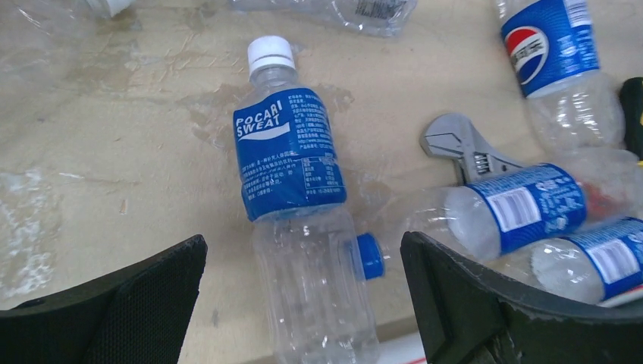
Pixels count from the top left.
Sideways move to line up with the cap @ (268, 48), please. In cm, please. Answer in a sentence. The left/right displacement of the cap @ (268, 48) relative to the tool tip is 3.0 centimetres to the left.
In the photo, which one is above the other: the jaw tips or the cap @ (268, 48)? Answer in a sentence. The cap @ (268, 48) appears above the jaw tips in the photo.
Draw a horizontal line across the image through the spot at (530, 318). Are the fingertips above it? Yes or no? Yes.
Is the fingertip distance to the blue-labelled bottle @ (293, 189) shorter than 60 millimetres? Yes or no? Yes
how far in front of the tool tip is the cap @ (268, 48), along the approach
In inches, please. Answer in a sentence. The approach depth from the fingertips to the cap @ (268, 48) is about 4.9 inches.
